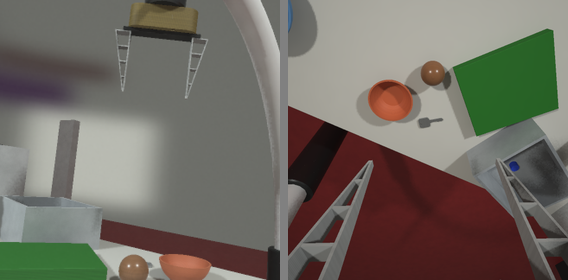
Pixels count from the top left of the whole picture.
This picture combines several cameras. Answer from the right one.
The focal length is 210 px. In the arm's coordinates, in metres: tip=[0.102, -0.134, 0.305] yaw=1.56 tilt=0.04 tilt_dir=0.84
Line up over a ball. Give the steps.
Ball: pixel (432, 73)
Where the gripper would land: (428, 68)
Error right in the picture: about 0.007 m
Error up in the picture: about -0.007 m
Picture right, in the arm's axes = (cos(yaw), sin(yaw)) = (cos(1.56), sin(1.56)) = (0.011, 1.000)
Picture up, in the arm's axes = (-sin(yaw), cos(yaw)) = (-1.000, 0.011)
Move = error right * picture right + error up * picture up = 0.007 * (0.011, 1.000) + (-0.007) * (-1.000, 0.011) = (0.007, 0.007) m
New position = tip + move = (0.102, -0.134) + (0.007, 0.007) = (0.109, -0.127) m
Distance to move = sqrt(0.007^2 + 0.007^2) = 0.010 m
Lined up before moving (within 0.02 m)? 0.010 < 0.02, so yes
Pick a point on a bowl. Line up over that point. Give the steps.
Bowl: pixel (390, 100)
Where the gripper would land: (428, 68)
Error right in the picture: about -0.081 m
Error up in the picture: about -0.074 m
Picture right, in the arm's axes = (cos(yaw), sin(yaw)) = (cos(1.56), sin(1.56)) = (0.011, 1.000)
Picture up, in the arm's axes = (-sin(yaw), cos(yaw)) = (-1.000, 0.011)
Move = error right * picture right + error up * picture up = -0.081 * (0.011, 1.000) + (-0.074) * (-1.000, 0.011) = (0.073, -0.082) m
New position = tip + move = (0.102, -0.134) + (0.073, -0.082) = (0.175, -0.216) m
Distance to move = sqrt(0.073^2 + (-0.082)^2) = 0.110 m
Lined up before moving (within 0.02 m)? 0.110 >= 0.02, so no
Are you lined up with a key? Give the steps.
Key: pixel (427, 122)
Where the gripper would land: (428, 68)
Error right in the picture: about -0.006 m
Error up in the picture: about -0.128 m
Picture right, in the arm's axes = (cos(yaw), sin(yaw)) = (cos(1.56), sin(1.56)) = (0.011, 1.000)
Picture up, in the arm's axes = (-sin(yaw), cos(yaw)) = (-1.000, 0.011)
Move = error right * picture right + error up * picture up = -0.006 * (0.011, 1.000) + (-0.128) * (-1.000, 0.011) = (0.128, -0.007) m
New position = tip + move = (0.102, -0.134) + (0.128, -0.007) = (0.230, -0.141) m
Distance to move = sqrt(0.128^2 + (-0.007)^2) = 0.128 m
Lined up (within 0.02 m)? 0.128 >= 0.02, so no
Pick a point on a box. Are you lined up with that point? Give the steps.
Box: pixel (510, 83)
Where the gripper would land: (428, 68)
Error right in the picture: about 0.157 m
Error up in the picture: about -0.036 m
Picture right, in the arm's axes = (cos(yaw), sin(yaw)) = (cos(1.56), sin(1.56)) = (0.011, 1.000)
Picture up, in the arm's axes = (-sin(yaw), cos(yaw)) = (-1.000, 0.011)
Move = error right * picture right + error up * picture up = 0.157 * (0.011, 1.000) + (-0.036) * (-1.000, 0.011) = (0.038, 0.157) m
New position = tip + move = (0.102, -0.134) + (0.038, 0.157) = (0.140, 0.023) m
Distance to move = sqrt(0.038^2 + 0.157^2) = 0.162 m
Lined up (within 0.02 m)? 0.162 >= 0.02, so no
